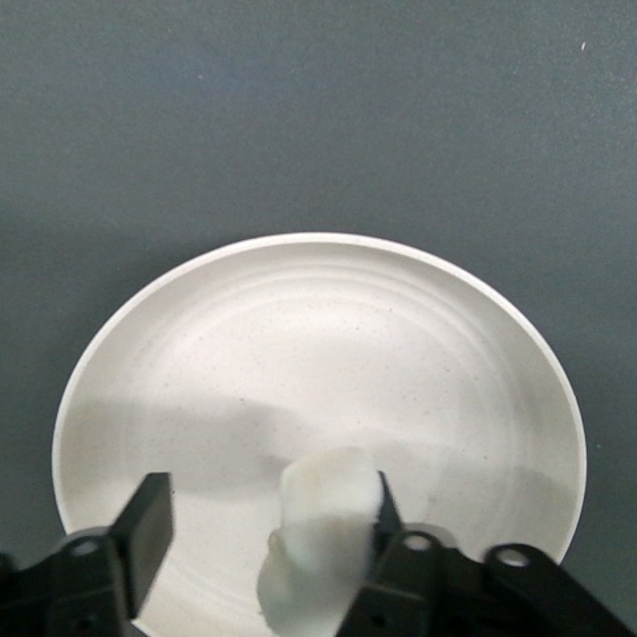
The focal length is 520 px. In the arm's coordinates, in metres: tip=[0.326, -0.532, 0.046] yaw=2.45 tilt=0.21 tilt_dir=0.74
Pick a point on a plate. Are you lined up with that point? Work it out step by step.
Plate: at (284, 348)
Going straight down, the gripper lands at: (266, 518)
Offset right in the image ≈ 0.004 m
Offset up in the image ≈ 0.039 m
Image right, in the arm's axes = (cos(yaw), sin(yaw)) = (cos(2.45), sin(2.45)) = (-0.770, 0.638)
Image up, in the arm's axes = (-sin(yaw), cos(yaw)) = (-0.638, -0.770)
Move = offset right × image right + offset up × image up = 0.004 × (-0.770, 0.638) + 0.039 × (-0.638, -0.770) = (-0.028, -0.027) m
New position = tip + move = (0.326, -0.532) + (-0.028, -0.027) = (0.298, -0.559) m
Length of the move = √((-0.028)² + (-0.027)²) = 0.039 m
Lined up (within 0.02 m)? 0.039 ≥ 0.02, so no
